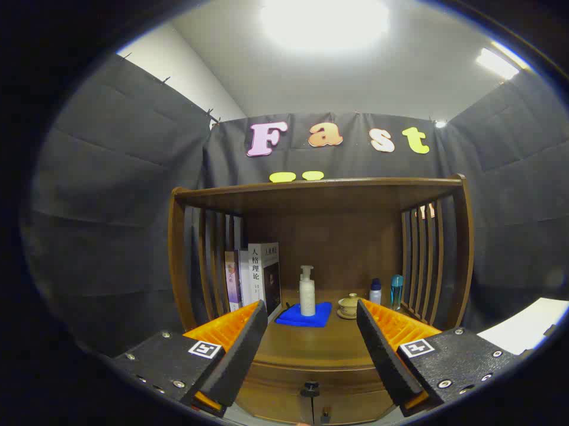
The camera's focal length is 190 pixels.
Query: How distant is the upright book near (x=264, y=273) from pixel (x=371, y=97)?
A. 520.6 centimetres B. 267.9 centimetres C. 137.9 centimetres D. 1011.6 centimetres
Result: B. 267.9 centimetres
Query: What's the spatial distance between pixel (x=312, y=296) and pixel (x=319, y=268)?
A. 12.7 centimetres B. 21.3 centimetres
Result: A. 12.7 centimetres
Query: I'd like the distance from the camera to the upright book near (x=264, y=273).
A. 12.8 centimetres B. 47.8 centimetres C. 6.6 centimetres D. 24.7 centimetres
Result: B. 47.8 centimetres
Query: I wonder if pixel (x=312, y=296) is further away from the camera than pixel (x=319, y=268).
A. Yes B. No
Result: B. No
